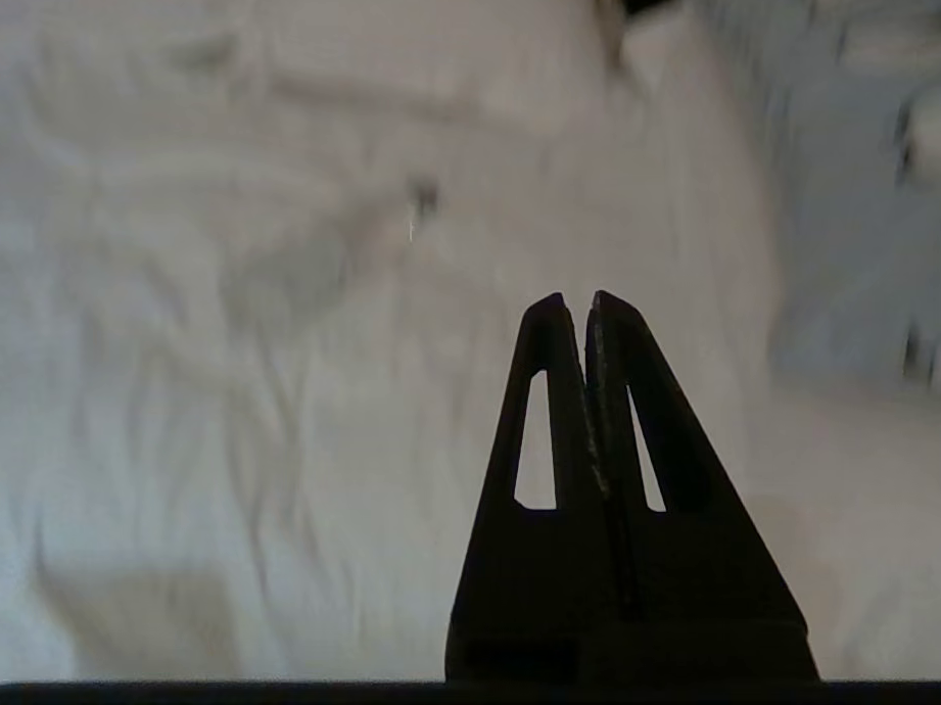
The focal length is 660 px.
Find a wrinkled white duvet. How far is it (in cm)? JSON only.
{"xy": [178, 488], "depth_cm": 45.0}
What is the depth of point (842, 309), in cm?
35.5
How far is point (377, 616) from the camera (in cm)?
42.7
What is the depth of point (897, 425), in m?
0.392
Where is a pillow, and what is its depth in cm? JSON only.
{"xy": [468, 39], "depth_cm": 76.0}
